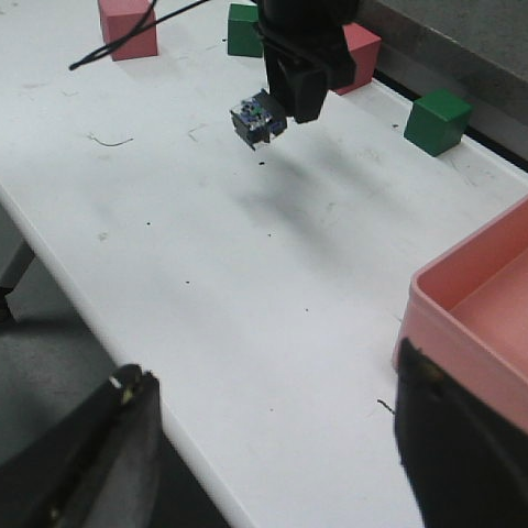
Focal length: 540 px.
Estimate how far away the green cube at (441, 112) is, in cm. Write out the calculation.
True span ≈ 6.7 cm
Opposite edges: (423, 148), (451, 93)
Span in pixels = √((451 − 423)² + (148 − 93)²) = 62 px
Distance from the camera = focal length × true span / span in pixels = 540 × 6.7 / 62 = 58.4 cm
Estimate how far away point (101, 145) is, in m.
0.59
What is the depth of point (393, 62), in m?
0.69
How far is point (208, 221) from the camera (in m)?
0.53
